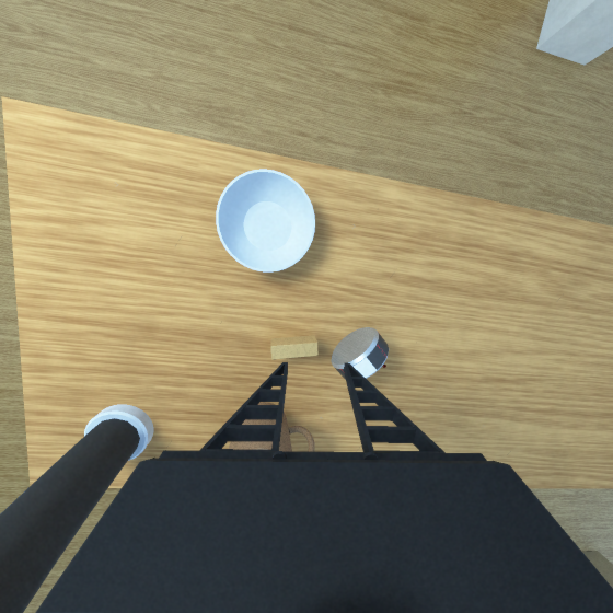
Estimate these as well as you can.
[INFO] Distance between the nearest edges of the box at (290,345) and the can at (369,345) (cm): 2 centimetres
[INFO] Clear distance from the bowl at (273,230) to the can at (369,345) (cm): 15 centimetres
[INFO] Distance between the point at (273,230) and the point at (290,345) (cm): 17 centimetres
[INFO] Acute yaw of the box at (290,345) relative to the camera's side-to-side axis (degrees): 2°
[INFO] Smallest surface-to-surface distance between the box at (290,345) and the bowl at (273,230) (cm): 11 centimetres
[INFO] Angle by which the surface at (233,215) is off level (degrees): 45°
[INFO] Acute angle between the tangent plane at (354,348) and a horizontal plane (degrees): 90°
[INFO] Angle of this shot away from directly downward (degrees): 13°
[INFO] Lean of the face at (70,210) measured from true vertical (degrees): 90°
